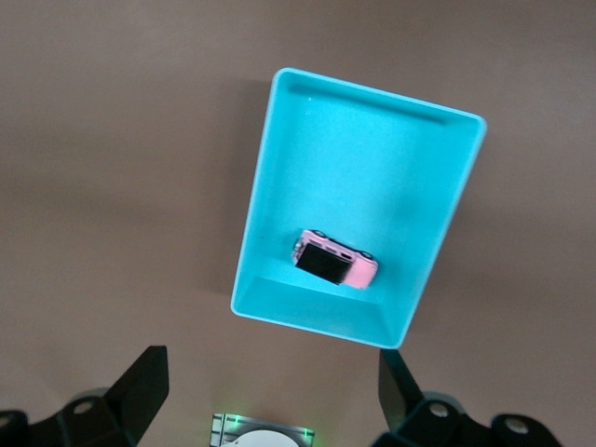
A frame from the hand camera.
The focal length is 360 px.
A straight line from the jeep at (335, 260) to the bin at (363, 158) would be 14.8 centimeters long.
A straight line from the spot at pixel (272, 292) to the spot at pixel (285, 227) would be 10.1 centimeters long.
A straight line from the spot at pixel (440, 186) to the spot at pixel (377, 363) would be 33.4 centimeters long.
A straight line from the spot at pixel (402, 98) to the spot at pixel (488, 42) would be 17.7 centimeters long.
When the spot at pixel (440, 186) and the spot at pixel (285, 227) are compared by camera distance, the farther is the spot at pixel (285, 227).
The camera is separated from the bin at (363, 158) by 50.9 centimeters.
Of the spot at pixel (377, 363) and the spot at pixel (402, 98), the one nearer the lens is the spot at pixel (402, 98).
